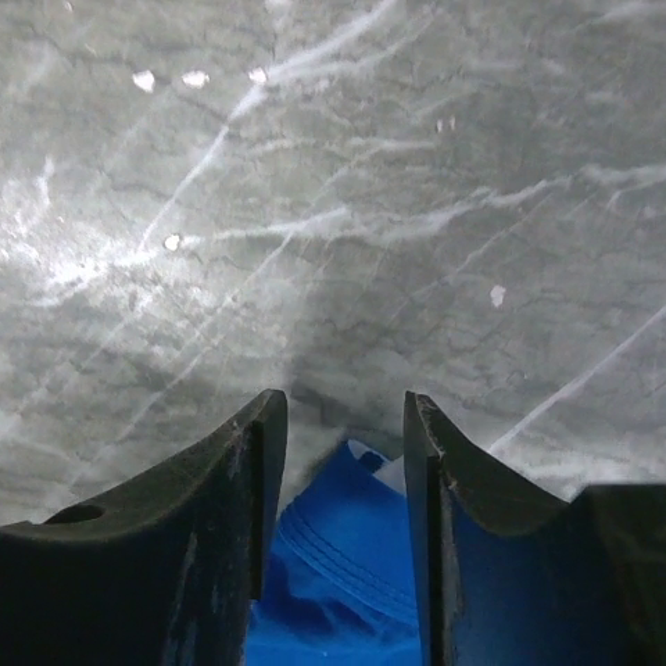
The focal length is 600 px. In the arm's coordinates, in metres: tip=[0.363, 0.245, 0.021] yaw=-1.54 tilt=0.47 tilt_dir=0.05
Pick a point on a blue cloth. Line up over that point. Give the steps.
Blue cloth: at (335, 618)
Spot straight below the gripper: (347, 386)
Offset right in the picture ≈ -0.004 m
Offset up in the picture ≈ -0.066 m
Picture right, in the arm's axes = (cos(yaw), sin(yaw)) = (cos(-1.54), sin(-1.54)) = (0.031, -1.000)
Picture up, in the arm's axes = (-sin(yaw), cos(yaw)) = (1.000, 0.031)
Move = offset right × picture right + offset up × picture up = -0.004 × (0.031, -1.000) + (-0.066) × (1.000, 0.031) = (-0.066, 0.002) m
New position = tip + move = (0.363, 0.245) + (-0.066, 0.002) = (0.297, 0.247) m
Distance to move = √((-0.066)² + 0.002²) = 0.066 m
Already lined up (within 0.02 m)? 0.066 ≥ 0.02, so no
